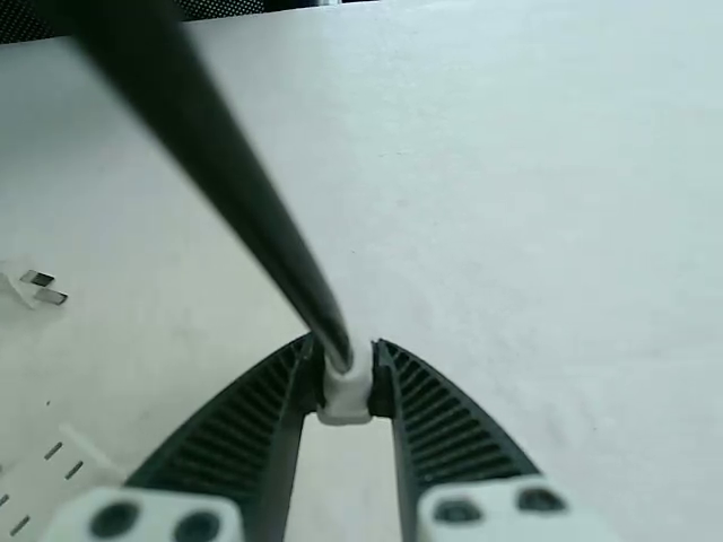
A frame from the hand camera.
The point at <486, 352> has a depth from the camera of 0.219 m.
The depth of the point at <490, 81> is 0.316 m.
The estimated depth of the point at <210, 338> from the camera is 0.228 m.
